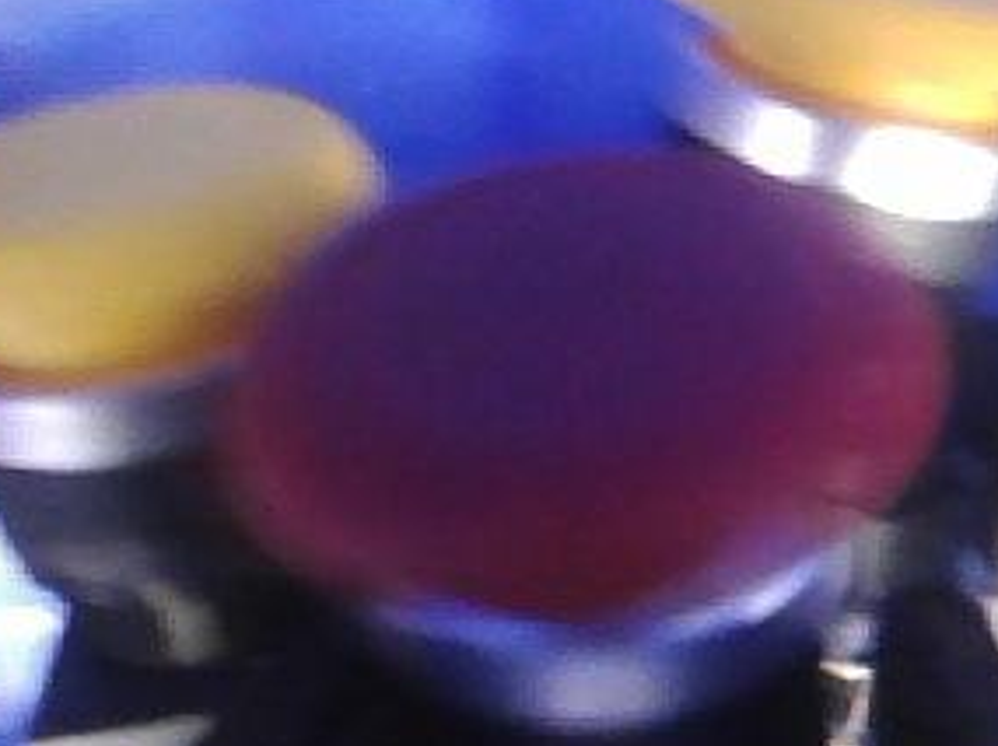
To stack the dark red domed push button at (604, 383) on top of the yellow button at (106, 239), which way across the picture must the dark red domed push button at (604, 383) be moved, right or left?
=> Left
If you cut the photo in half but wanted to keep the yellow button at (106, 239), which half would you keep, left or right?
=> Left
